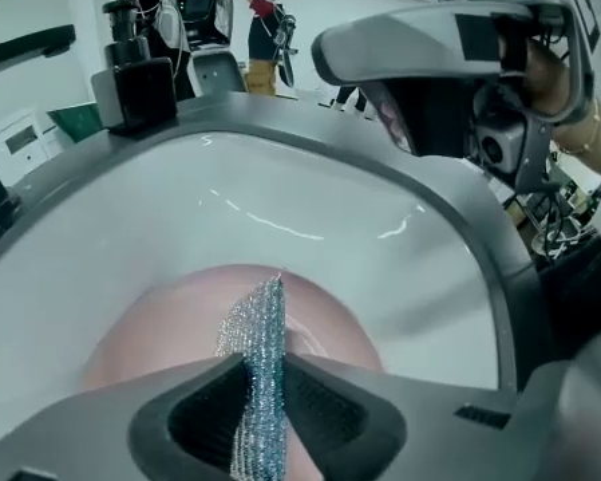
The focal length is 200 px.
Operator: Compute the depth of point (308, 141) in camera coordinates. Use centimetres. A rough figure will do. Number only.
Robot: 18
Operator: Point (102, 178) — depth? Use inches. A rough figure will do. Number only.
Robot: 4
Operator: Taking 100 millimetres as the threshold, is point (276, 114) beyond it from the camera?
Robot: Yes
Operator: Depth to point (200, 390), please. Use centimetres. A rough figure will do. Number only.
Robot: 6
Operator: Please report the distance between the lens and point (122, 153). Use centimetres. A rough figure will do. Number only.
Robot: 12
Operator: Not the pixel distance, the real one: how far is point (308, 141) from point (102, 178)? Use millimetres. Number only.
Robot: 180
